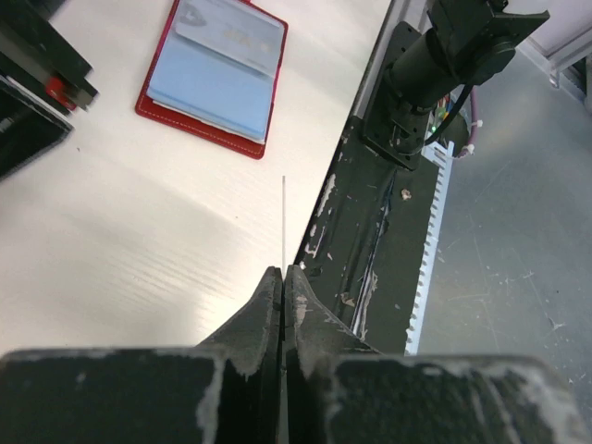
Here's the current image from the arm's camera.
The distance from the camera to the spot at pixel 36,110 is sixteen centimetres.
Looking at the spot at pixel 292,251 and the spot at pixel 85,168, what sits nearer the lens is the spot at pixel 85,168.
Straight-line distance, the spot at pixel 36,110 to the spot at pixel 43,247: eleven centimetres.
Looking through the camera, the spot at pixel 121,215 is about twenty-six centimetres away.
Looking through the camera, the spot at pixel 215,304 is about twenty-seven centimetres away.
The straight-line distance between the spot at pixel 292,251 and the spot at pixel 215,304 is eight centimetres.
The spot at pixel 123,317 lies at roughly twenty-four centimetres from the camera.
